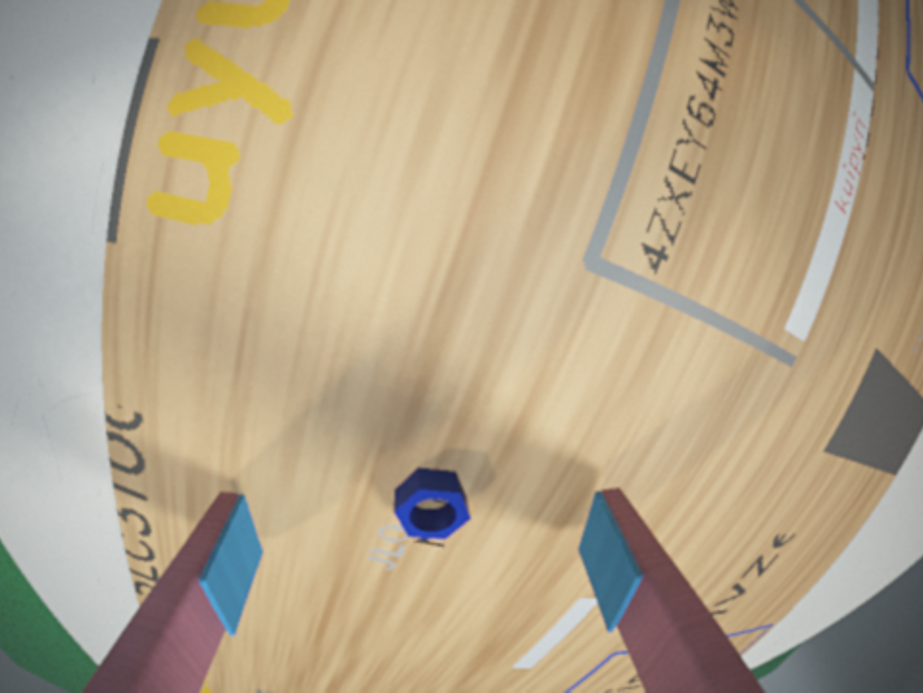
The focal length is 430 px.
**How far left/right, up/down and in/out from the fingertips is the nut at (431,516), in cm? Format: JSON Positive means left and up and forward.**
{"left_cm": -0.2, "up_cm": 0.3, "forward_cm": 0.2}

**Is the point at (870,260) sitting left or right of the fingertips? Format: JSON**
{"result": "right"}

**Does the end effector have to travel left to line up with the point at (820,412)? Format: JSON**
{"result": false}

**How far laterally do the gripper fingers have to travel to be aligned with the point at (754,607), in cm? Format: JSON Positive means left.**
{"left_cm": -14.7}

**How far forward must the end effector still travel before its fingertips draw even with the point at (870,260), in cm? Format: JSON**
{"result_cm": 0.7}

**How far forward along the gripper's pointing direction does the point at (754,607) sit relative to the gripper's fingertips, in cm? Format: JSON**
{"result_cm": 1.0}

